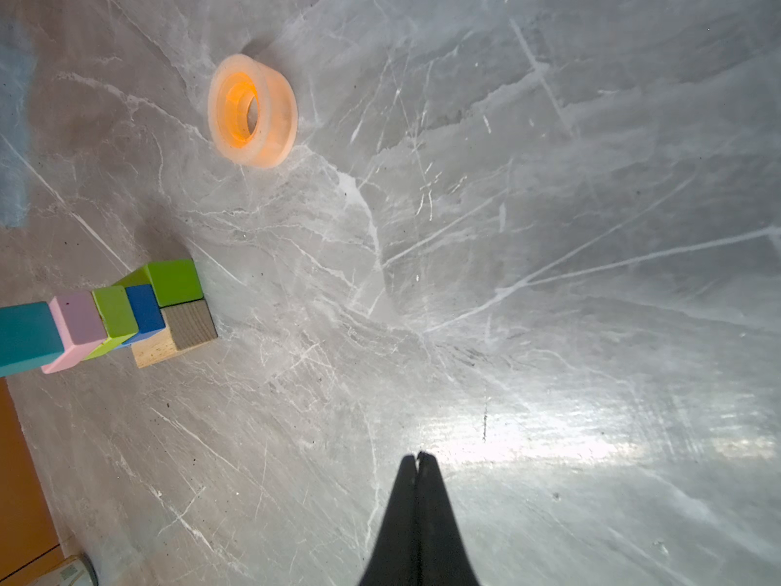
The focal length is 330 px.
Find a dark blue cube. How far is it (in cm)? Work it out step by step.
Pixel: (145, 306)
Endpoints: (141, 340), (148, 285)
Span in the image = √((148 - 141)² + (340 - 285)²) = 55 px
Actual span ≈ 3.4 cm
Depth = focal length × actual span / span in the image = 330 × 3.4 / 55 = 20.4 cm
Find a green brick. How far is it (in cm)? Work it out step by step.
Pixel: (173, 281)
Endpoints: (154, 262), (163, 307)
Span in the image = √((163 - 154)² + (307 - 262)²) = 46 px
Actual span ≈ 3.0 cm
Depth = focal length × actual span / span in the image = 330 × 3.0 / 46 = 21.5 cm
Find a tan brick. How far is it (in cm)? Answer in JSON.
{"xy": [176, 333], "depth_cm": 22.4}
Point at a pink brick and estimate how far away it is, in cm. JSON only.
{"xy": [77, 325], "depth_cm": 18.5}
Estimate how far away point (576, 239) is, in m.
0.131
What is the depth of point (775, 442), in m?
0.113
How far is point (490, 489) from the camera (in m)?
0.165
